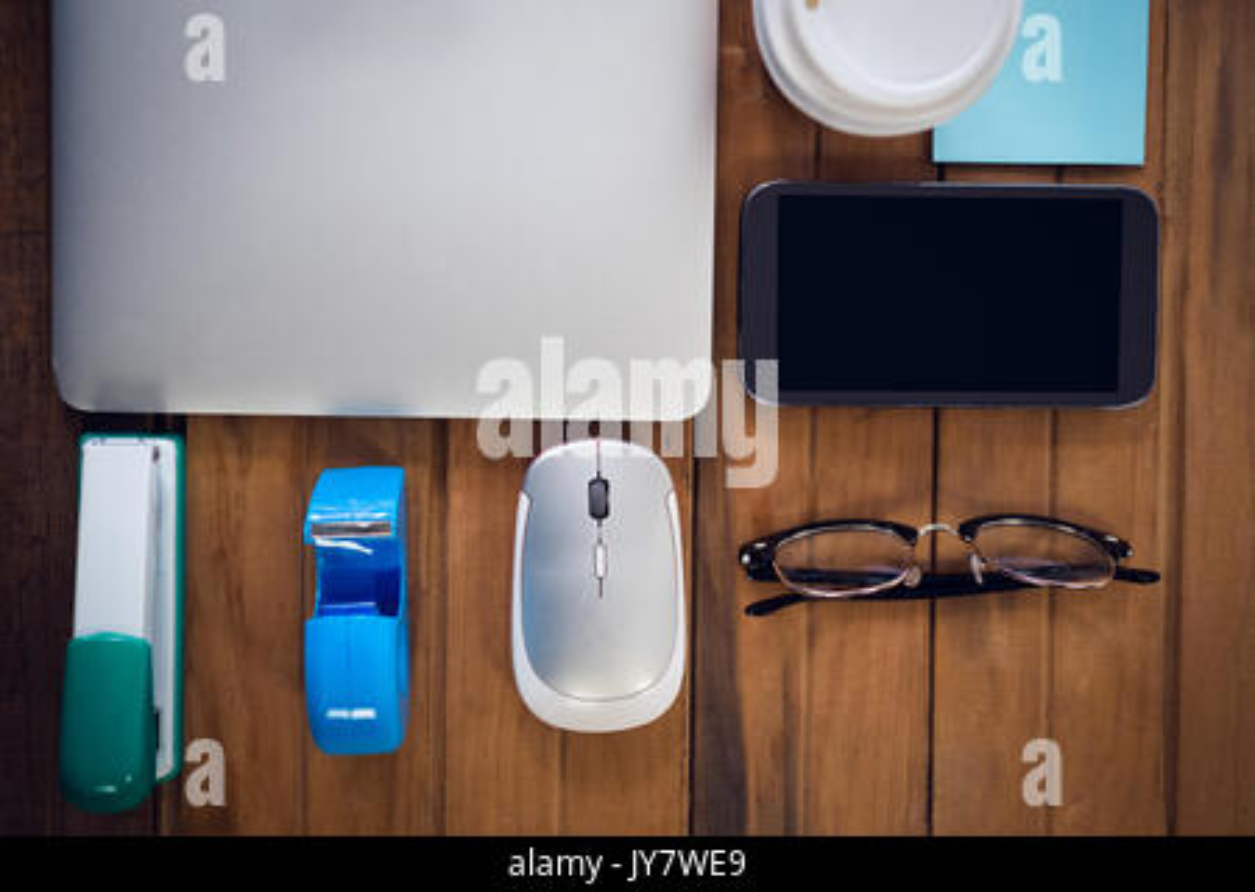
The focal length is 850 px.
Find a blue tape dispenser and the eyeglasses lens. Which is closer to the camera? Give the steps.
Blue tape dispenser: pixel (358, 614), depth ≈ 28.1 cm
Eyeglasses lens: pixel (1044, 556), depth ≈ 32.5 cm
Comparison: 28.1 < 32.5
Closer to the camera: blue tape dispenser
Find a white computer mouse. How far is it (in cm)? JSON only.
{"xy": [598, 589], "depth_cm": 28.6}
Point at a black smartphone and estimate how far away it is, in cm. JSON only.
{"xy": [952, 294], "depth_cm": 30.6}
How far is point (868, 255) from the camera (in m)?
0.30
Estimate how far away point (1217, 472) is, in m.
0.33
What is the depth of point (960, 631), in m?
0.33
